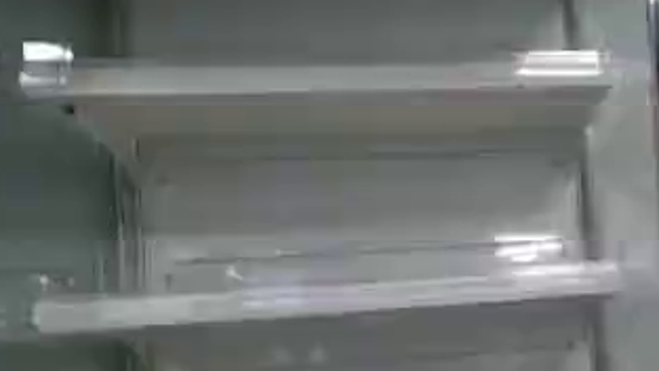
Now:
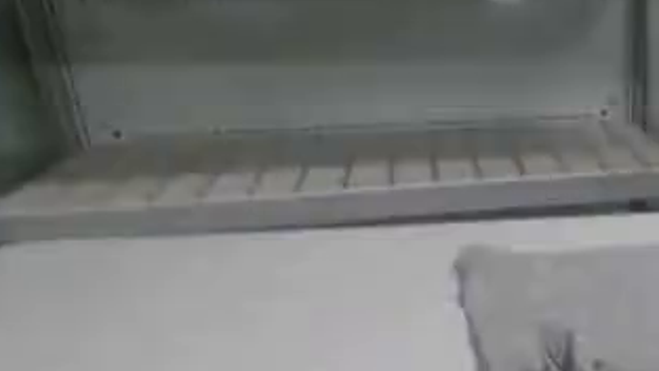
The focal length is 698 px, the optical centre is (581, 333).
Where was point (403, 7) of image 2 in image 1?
[415, 368]
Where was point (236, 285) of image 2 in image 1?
out of view
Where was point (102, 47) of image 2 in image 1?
out of view
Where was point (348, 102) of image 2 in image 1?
out of view
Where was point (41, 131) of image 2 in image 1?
out of view
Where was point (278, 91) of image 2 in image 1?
out of view
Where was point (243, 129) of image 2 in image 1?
out of view
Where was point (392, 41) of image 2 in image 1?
out of view
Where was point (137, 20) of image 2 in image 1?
out of view
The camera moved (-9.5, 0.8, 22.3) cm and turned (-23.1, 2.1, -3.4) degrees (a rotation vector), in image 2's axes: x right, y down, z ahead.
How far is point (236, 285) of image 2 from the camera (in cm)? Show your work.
Same point in image 1: out of view, so can't triangulate
Estimated depth ~ 44.9 cm
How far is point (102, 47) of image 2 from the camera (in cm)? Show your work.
Same point in image 1: out of view, so can't triangulate
Estimated depth ~ 104.8 cm
